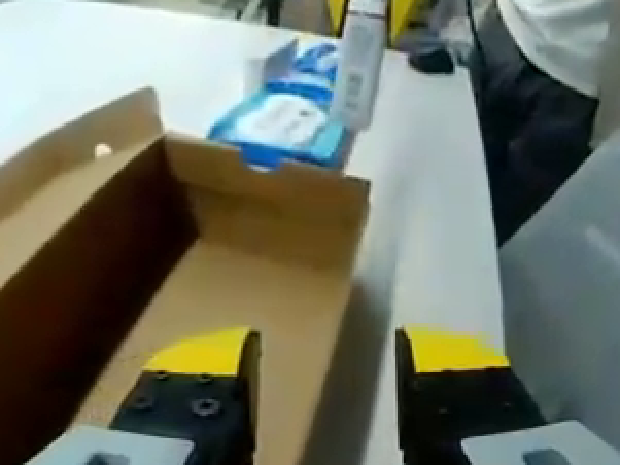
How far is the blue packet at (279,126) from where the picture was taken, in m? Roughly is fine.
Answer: Its depth is about 0.42 m.
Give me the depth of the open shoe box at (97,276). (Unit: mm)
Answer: Looks like 250 mm.
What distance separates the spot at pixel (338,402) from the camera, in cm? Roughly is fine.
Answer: 26 cm.
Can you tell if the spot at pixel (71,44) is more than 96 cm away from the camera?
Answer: nope
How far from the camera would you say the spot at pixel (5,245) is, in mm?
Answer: Somewhere near 282 mm.
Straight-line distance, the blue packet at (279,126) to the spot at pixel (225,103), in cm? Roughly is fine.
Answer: Around 14 cm.
